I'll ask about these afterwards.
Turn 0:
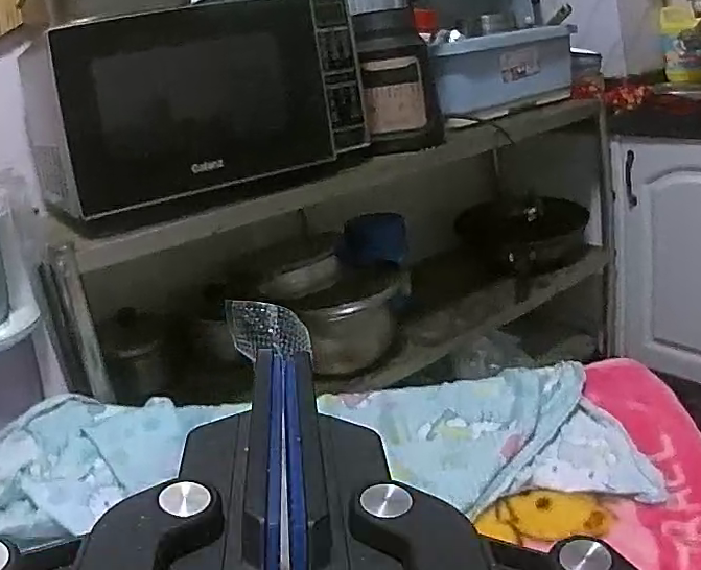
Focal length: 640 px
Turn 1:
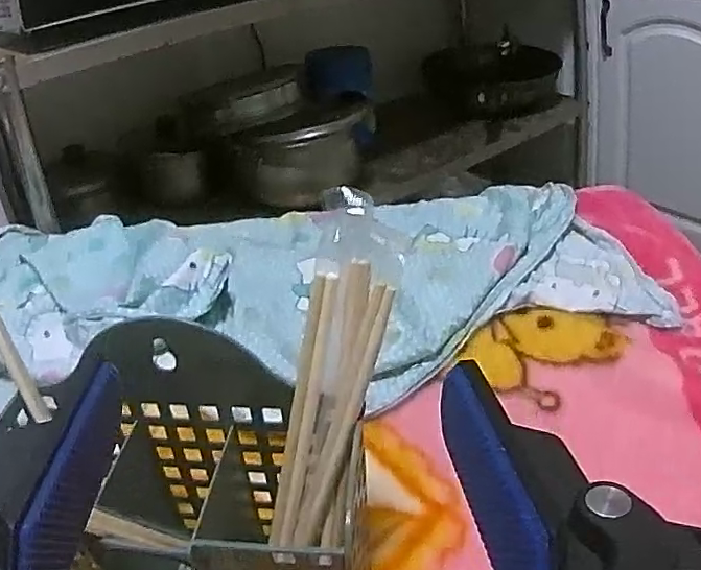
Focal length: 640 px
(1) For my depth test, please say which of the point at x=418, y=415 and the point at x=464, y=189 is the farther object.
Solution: the point at x=464, y=189
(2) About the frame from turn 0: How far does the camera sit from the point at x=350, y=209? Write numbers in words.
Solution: one hundred forty-five centimetres
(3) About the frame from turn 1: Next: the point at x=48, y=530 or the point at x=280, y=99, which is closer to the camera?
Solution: the point at x=48, y=530
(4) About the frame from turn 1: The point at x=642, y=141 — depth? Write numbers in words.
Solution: one hundred thirty-two centimetres
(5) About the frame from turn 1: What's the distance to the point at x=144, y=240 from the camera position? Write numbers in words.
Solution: fifty-seven centimetres
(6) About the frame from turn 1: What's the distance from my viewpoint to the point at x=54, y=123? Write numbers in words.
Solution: one hundred three centimetres
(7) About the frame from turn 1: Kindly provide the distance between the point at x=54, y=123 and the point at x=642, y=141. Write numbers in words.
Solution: one hundred twenty-three centimetres
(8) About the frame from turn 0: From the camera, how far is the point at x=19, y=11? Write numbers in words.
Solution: ninety-four centimetres
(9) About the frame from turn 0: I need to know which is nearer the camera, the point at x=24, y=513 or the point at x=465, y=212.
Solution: the point at x=24, y=513
